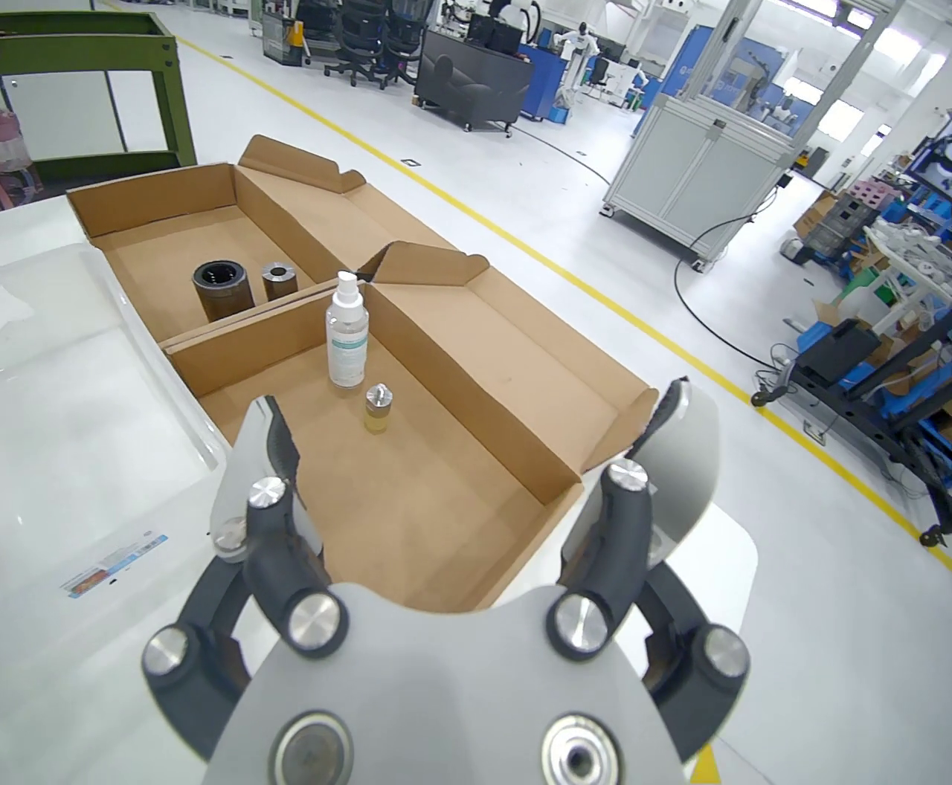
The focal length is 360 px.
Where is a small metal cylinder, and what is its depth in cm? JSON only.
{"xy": [223, 285], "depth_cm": 35.3}
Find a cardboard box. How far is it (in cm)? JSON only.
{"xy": [434, 511], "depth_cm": 33.8}
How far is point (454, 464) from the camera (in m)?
0.373
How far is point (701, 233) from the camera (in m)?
2.383
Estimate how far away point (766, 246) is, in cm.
351.8
